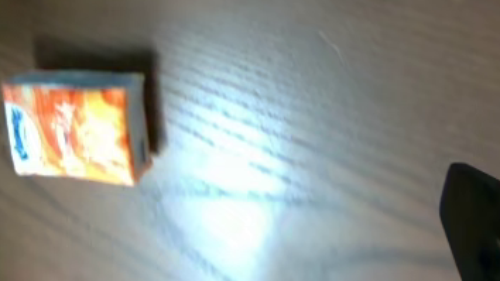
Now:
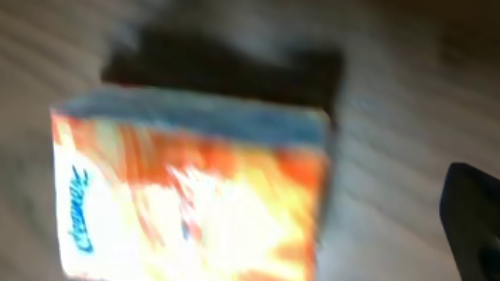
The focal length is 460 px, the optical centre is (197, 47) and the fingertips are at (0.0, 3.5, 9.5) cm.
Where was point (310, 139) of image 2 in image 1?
[122, 85]
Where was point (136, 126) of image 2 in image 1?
[41, 86]
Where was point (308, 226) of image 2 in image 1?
[122, 129]
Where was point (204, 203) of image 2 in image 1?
[73, 122]
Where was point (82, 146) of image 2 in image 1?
[16, 99]
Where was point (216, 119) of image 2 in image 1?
[82, 80]
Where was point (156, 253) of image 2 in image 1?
[55, 153]
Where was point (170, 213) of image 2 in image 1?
[58, 130]
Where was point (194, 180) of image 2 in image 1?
[66, 109]
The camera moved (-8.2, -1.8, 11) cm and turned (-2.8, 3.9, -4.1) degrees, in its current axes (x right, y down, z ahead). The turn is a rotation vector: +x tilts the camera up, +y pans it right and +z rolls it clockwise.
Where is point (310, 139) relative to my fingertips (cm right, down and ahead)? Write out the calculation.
Match in image 1: (122, 85)
Lens distortion: small
With the camera's turn undone = (122, 85) rotated by (2.8, -3.9, 4.1) degrees = (88, 56)
Shift in x = 88 − 310 = -222 px
Pixels from centre = 88 − 197 = -109 px
Depth = (focal length × move right − pixels from centre × move ahead) / shift = (460 × (-8.2) − (-109) × 11) / (-222) = (-3772 − (-1199)) / (-222) = -2573 / (-222) = 11.6 cm
Right of the camera = (x − centre x) × depth / focal length = (310 − 197) × 11.6 / 460 = 2.8 cm
Down from the camera = (y − centre y) × depth / focal length = (139 − 47) × 11.6 / 460 = 2.3 cm
Offset = (right, down, depth) − fingertips = (2.8, 2.3, 11.6) − (0.0, 3.5, 9.5) = (2.8, -1.2, 2.1) cm
Would the fingertips close on that exact spot? no
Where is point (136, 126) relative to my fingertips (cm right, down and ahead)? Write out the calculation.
Match in image 1: (41, 86)
Lens distortion: small
With the camera's turn undone = (41, 86) rotated by (2.8, -3.9, 4.1) degrees = (4, 52)
Shift in x = 4 − 136 = -132 px
Pixels from centre = 4 − 197 = -193 px
Depth = (focal length × move right − pixels from centre × move ahead) / shift = (460 × (-8.2) − (-193) × 11) / (-132) = (-3772 − (-2123)) / (-132) = -1649 / (-132) = 12.5 cm
Right of the camera = (x − centre x) × depth / focal length = (136 − 197) × 12.5 / 460 = -1.7 cm
Down from the camera = (y − centre y) × depth / focal length = (126 − 47) × 12.5 / 460 = 2.1 cm
Offset = (right, down, depth) − fingertips = (-1.7, 2.1, 12.5) − (0.0, 3.5, 9.5) = (-1.7, -1.4, 3.0) cm
Would the fingertips close on that exact spot? no
